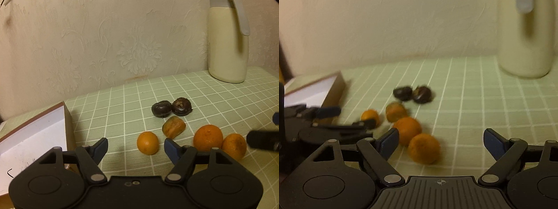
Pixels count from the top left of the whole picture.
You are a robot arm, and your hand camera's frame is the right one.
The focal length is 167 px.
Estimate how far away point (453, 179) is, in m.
0.06
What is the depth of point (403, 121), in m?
0.23
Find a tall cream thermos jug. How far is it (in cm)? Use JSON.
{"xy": [526, 26], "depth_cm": 25.8}
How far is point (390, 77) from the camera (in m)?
0.41
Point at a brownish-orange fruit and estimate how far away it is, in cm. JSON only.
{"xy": [396, 111], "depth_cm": 26.3}
